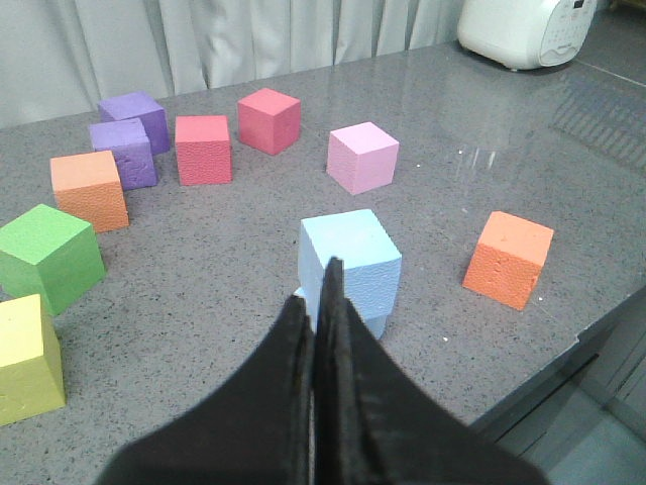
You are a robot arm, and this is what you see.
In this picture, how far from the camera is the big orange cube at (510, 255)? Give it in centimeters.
44.7 cm
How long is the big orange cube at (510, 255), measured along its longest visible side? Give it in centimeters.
8.3 cm
